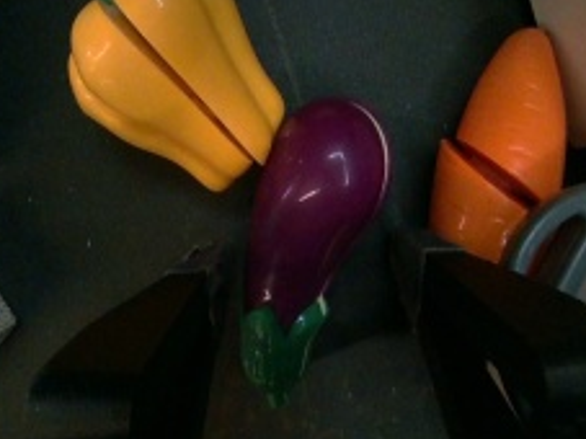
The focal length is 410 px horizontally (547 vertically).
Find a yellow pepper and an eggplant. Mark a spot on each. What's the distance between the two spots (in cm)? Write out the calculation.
Yellow pepper: pixel (174, 58), depth ≈ 10.9 cm
Eggplant: pixel (316, 202), depth ≈ 12.0 cm
Gap in the image plane ≈ 4.8 cm
Depth gap = 12.0 - 10.9 = 1.1 cm
Total distance = √(gap in the image plane² + depth gap²) = √(4.8² + 1.1²) = 4.9 cm
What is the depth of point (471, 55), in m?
0.154
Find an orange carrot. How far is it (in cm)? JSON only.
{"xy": [499, 130], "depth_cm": 12.8}
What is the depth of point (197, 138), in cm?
12.0
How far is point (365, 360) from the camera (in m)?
0.156
